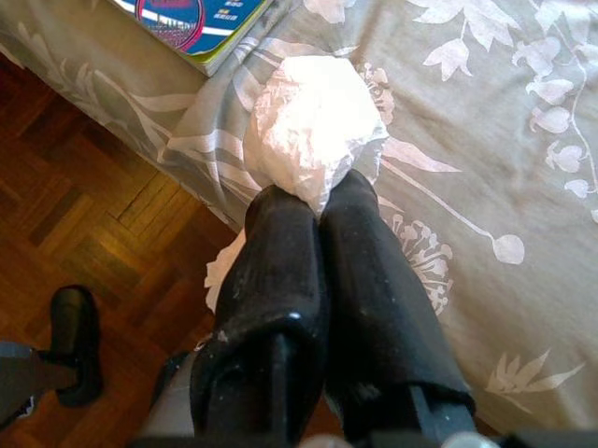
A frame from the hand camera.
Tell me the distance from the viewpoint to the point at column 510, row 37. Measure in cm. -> Depth: 27.7 cm.
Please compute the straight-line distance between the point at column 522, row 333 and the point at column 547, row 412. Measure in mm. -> 66 mm or so.
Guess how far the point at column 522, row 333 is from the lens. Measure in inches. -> It's roughly 11.5 in from the lens.
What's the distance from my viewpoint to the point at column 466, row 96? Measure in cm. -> Somewhere near 27.7 cm.
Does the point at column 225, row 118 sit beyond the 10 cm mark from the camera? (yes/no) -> Yes.
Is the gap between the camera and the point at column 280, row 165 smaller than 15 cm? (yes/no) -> Yes.
